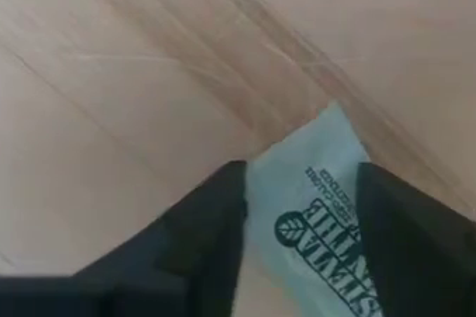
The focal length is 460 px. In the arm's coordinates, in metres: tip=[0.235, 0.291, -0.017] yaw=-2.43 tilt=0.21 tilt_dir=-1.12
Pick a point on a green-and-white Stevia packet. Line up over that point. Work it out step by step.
Green-and-white Stevia packet: at (302, 236)
Where the gripper would land: (303, 177)
Gap right in the picture ≈ 0.000 m
Gap up in the picture ≈ -0.014 m
Picture right, in the arm's axes = (cos(yaw), sin(yaw)) = (cos(-2.43), sin(-2.43)) = (-0.757, -0.653)
Picture up, in the arm's axes = (-sin(yaw), cos(yaw)) = (0.653, -0.757)
Move = gap right * picture right + gap up * picture up = 0.000 * (-0.757, -0.653) + (-0.014) * (0.653, -0.757) = (-0.009, 0.011) m
Goal = tip + move = (0.235, 0.291) + (-0.009, 0.011) = (0.226, 0.302) m
Length of the move = sqrt((-0.009)^2 + 0.011^2) = 0.014 m
Lined up to begin with (within 0.02 m)? 0.014 < 0.02, so yes
